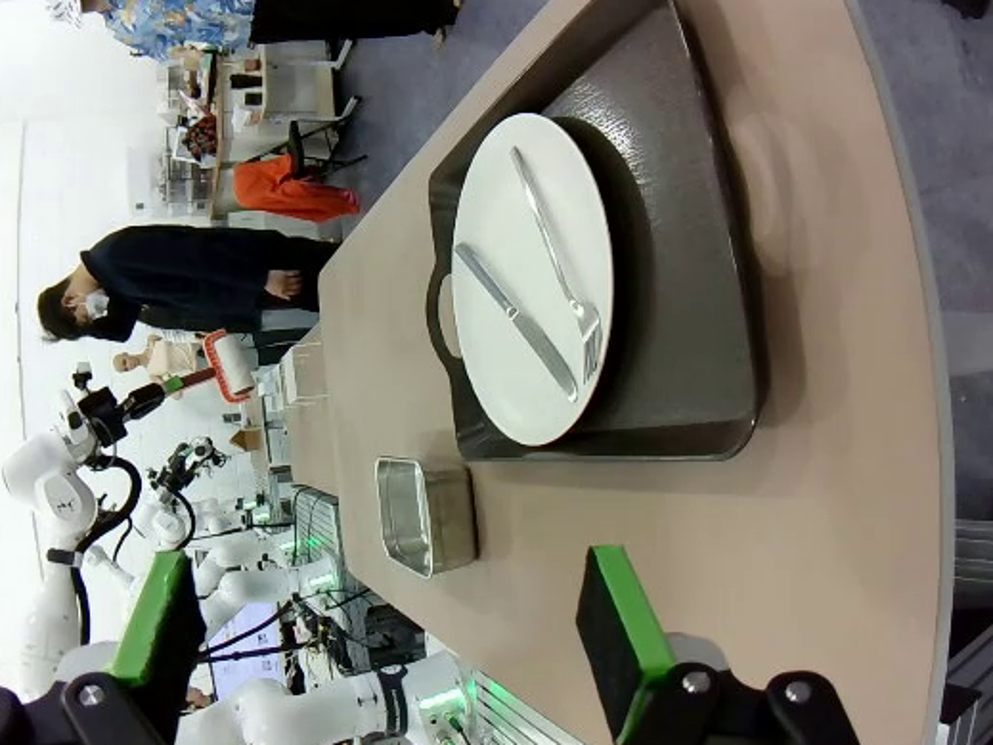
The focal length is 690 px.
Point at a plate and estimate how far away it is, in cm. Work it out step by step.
Location: (517, 389)
Edges: (532, 113), (532, 445)
Size in the image = 445 − 113 = 332 px
Actual size ≈ 25.6 cm
Depth = focal length × actual size / size in the image = 690 × 25.6 / 332 = 53.2 cm
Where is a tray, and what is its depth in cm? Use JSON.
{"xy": [618, 83], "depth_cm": 41.9}
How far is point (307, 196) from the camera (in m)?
4.090
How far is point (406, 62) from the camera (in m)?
3.193
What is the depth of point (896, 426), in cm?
25.4
